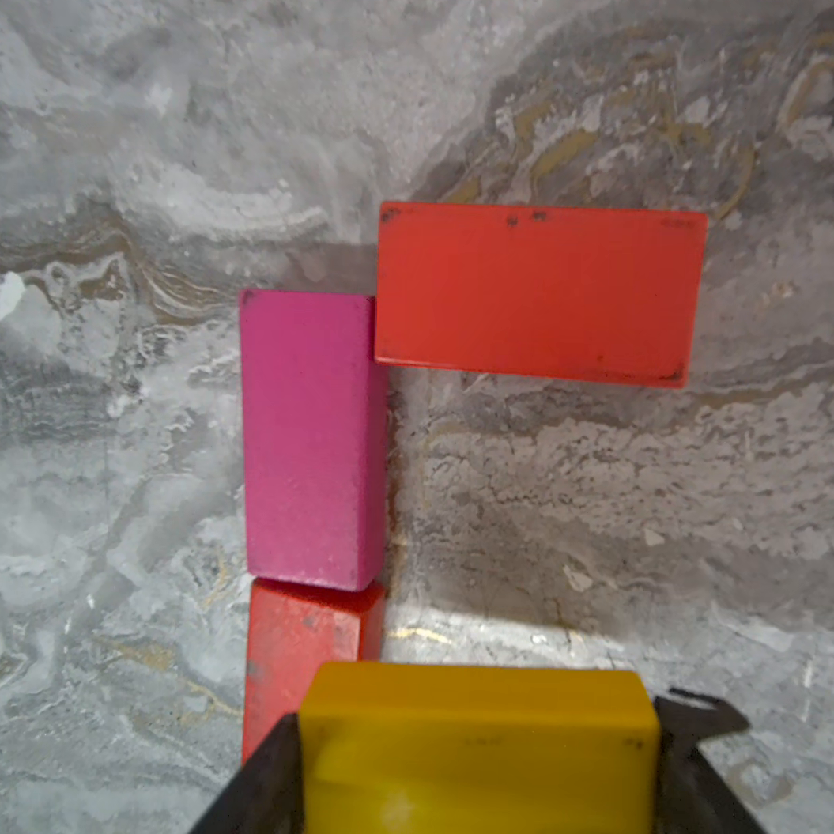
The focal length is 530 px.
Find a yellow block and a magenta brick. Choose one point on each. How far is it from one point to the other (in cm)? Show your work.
Yellow block: at (469, 771), depth ≈ 8.3 cm
Magenta brick: at (315, 382), depth ≈ 11.0 cm
Gap across the image ≈ 6.8 cm
Depth gap = 11.0 - 8.3 = 2.7 cm
Distance = √(gap across the image² + depth gap²) = √(6.8² + 2.7²) = 7.3 cm
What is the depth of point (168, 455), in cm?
13.6
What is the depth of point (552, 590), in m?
0.126
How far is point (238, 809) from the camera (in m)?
0.072
